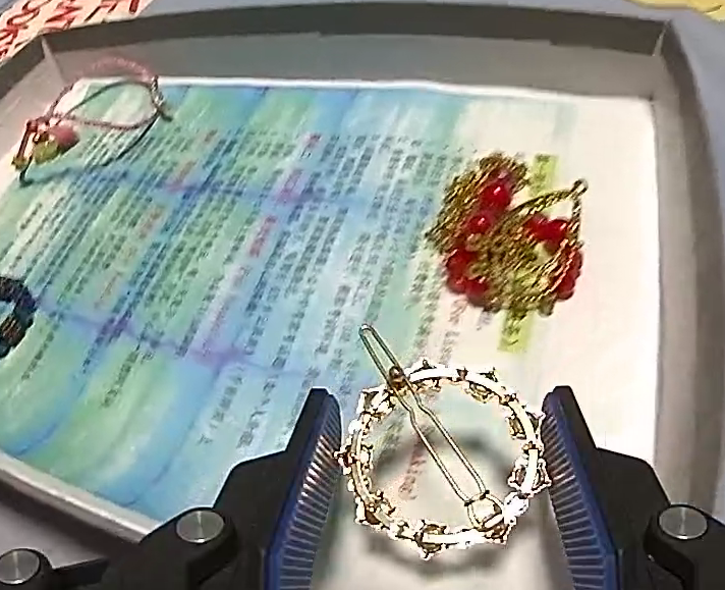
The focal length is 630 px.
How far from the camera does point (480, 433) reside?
0.460 ft

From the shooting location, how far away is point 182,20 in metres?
0.24

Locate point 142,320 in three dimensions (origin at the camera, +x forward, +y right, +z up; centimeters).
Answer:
(18.6, -6.8, -0.8)

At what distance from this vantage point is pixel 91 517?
11.5 centimetres

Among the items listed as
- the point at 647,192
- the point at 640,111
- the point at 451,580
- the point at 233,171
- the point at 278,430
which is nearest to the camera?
the point at 451,580

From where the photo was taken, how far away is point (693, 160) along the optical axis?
0.480 ft

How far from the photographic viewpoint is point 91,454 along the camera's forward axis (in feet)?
0.52

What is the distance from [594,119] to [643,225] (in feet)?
0.17

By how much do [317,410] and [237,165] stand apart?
0.443ft

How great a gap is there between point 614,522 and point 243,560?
0.160 feet

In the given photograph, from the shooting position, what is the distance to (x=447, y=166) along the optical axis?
201 millimetres

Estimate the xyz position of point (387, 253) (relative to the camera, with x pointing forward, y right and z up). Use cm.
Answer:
(18.4, 0.7, 1.2)

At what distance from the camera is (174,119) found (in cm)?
24.8

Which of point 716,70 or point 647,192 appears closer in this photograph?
point 647,192

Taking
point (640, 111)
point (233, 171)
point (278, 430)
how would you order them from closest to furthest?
point (278, 430) < point (640, 111) < point (233, 171)

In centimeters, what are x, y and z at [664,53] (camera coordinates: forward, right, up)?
(18.2, 10.0, 8.1)

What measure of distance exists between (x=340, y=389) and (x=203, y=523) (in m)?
0.08

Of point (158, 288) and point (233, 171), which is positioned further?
point (233, 171)

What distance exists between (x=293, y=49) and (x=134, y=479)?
0.560 ft

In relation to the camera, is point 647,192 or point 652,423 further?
point 647,192

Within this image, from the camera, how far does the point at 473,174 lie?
19.5cm

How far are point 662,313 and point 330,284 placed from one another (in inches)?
3.64

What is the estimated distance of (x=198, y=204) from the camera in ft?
0.70
